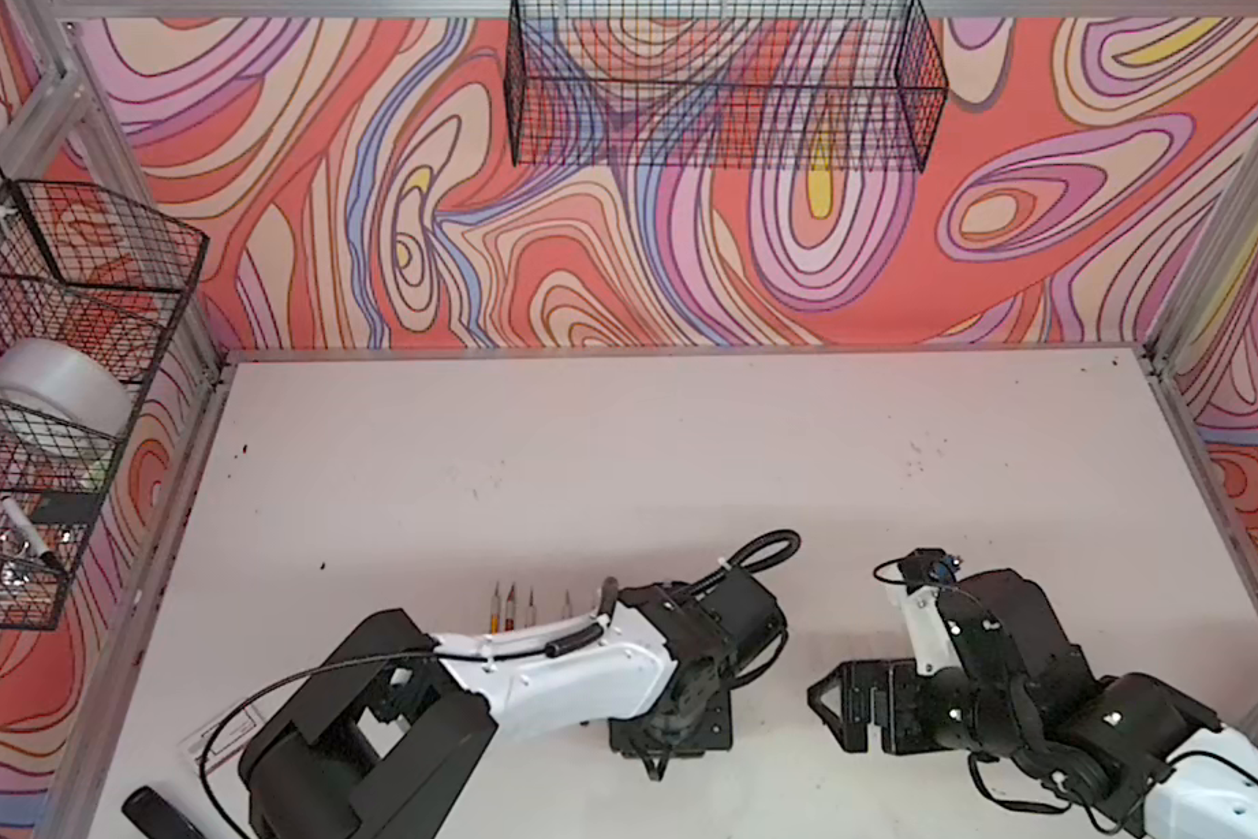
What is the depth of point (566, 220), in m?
1.128
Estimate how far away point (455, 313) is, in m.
1.220
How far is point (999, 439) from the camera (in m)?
1.141
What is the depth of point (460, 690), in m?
0.514
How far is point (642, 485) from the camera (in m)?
1.097
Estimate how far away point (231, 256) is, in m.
1.159
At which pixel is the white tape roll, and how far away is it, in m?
(60, 398), 0.739 m
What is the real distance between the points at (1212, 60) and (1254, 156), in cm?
12.9
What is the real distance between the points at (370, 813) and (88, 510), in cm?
42.1
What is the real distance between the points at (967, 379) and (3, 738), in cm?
108.1
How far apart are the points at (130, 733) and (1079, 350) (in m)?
1.156
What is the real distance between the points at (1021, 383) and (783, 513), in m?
0.354
